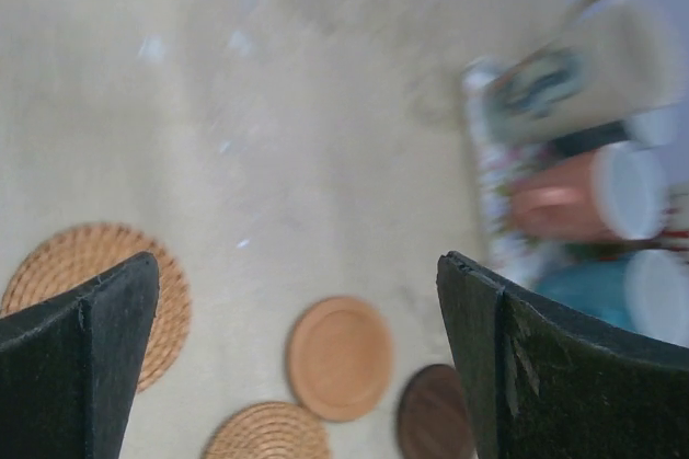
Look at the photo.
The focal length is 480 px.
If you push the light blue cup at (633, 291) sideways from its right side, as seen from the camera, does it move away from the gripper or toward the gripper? toward the gripper
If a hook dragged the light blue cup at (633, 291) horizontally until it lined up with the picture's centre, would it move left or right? left
